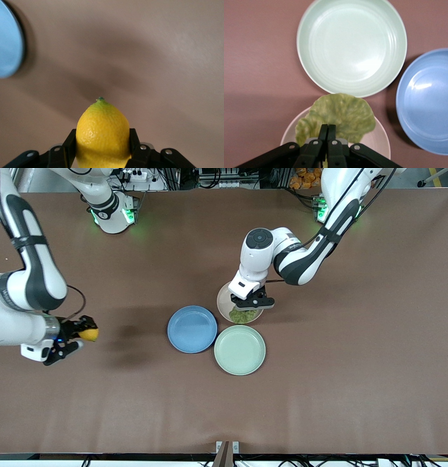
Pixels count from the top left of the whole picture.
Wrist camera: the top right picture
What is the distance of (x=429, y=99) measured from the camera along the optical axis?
269 mm

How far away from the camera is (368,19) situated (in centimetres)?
26.2

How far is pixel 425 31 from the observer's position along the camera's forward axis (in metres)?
0.274

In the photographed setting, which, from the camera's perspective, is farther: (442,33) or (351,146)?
(442,33)

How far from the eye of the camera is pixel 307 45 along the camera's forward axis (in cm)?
24.5

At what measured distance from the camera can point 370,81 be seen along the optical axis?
25.3 cm

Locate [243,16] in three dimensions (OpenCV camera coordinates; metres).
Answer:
(-0.178, -0.131, 0.257)

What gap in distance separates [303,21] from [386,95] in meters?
0.207

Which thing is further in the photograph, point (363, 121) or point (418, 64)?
point (418, 64)

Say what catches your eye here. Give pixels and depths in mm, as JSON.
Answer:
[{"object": "wrinkled green lettuce", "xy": [340, 113], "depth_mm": 172}, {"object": "pale mint-green plate", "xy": [352, 46], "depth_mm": 260}, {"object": "blue plate", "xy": [423, 105], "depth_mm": 268}, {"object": "beige plate", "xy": [381, 140], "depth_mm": 247}]

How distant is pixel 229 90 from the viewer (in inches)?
10.03

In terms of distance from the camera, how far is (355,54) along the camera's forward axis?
26.0cm

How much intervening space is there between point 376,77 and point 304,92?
0.140 metres

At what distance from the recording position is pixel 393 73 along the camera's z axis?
24.4cm

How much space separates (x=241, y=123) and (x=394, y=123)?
0.296 meters

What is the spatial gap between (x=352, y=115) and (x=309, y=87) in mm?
118

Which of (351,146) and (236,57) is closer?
(351,146)

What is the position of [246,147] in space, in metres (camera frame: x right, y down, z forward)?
(-0.171, 0.117, 0.256)
